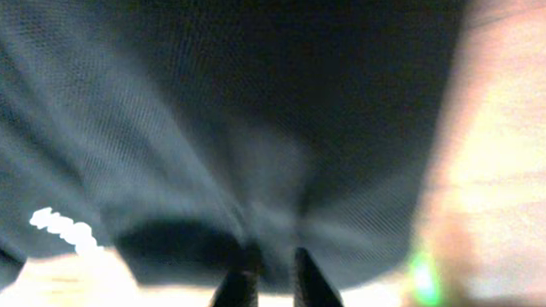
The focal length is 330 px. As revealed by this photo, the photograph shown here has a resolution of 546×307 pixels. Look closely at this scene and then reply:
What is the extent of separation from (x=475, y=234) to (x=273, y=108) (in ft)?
0.39

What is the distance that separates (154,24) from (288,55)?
0.04m

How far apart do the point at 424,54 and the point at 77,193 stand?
6.42 inches

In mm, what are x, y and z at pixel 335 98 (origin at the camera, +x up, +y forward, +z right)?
(18, 109, 21)

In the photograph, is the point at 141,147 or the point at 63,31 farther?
the point at 141,147

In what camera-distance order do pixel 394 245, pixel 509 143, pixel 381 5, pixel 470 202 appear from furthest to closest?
1. pixel 394 245
2. pixel 470 202
3. pixel 509 143
4. pixel 381 5

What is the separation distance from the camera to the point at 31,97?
0.405 feet

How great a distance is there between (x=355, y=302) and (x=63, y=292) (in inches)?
8.52

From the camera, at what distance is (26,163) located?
14.8 centimetres

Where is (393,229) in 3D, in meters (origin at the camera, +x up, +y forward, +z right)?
(-0.037, 0.155, 0.058)

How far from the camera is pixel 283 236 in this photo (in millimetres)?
162

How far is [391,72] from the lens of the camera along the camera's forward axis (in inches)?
3.95

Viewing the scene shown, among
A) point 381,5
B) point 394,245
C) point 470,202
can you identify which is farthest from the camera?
point 394,245

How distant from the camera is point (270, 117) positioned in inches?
4.60

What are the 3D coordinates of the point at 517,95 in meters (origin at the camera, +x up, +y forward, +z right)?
(0.018, 0.102, 0.077)

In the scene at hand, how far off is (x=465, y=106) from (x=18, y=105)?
0.16 metres

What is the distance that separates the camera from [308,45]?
97 mm

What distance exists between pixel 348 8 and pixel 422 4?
1.9 cm

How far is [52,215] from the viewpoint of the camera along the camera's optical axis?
0.17 meters

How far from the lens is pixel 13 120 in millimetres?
131

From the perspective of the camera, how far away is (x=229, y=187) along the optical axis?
141mm

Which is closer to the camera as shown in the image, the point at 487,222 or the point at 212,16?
the point at 212,16

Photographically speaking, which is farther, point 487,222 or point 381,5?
point 487,222
